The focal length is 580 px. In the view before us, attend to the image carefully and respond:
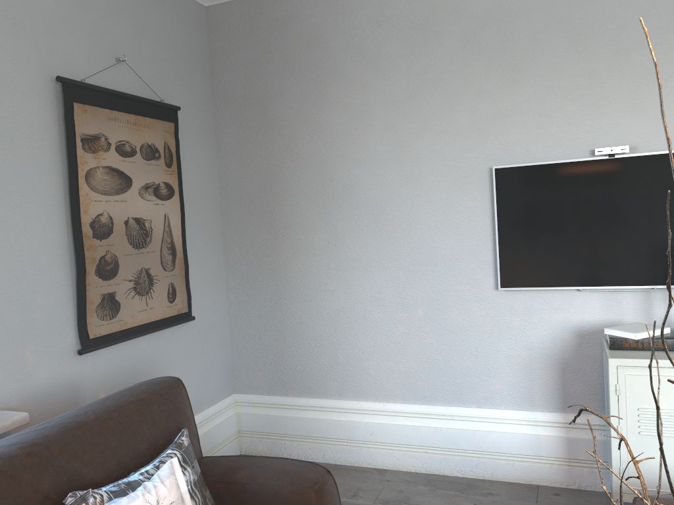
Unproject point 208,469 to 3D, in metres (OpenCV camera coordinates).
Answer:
(-0.44, 0.76, 2.02)

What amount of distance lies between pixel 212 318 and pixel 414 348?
3.82ft

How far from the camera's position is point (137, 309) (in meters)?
2.73

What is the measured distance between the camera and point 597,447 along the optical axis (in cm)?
275

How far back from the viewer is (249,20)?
3.31m

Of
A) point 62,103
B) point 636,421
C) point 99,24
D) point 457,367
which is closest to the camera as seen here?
point 636,421

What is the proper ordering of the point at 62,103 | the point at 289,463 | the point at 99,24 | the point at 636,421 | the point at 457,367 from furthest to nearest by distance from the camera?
1. the point at 457,367
2. the point at 99,24
3. the point at 62,103
4. the point at 636,421
5. the point at 289,463

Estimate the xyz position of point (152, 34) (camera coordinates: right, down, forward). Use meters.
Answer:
(-0.93, -1.09, 2.95)

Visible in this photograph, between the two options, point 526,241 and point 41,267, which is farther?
point 526,241

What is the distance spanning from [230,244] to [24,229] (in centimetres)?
137

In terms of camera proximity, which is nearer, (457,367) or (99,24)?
(99,24)

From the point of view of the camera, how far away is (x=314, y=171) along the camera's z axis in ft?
10.6

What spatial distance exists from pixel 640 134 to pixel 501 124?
61 centimetres

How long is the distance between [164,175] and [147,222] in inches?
11.0

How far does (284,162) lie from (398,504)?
1875mm

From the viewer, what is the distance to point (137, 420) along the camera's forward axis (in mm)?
1871

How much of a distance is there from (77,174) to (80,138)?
6.1 inches

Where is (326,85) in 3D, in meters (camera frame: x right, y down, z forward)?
(-0.06, -0.89, 3.17)

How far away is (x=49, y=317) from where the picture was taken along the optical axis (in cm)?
230

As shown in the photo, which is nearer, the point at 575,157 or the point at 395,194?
the point at 575,157

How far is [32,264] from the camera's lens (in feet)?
7.35

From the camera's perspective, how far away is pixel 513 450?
2.90 metres

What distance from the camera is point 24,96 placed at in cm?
223
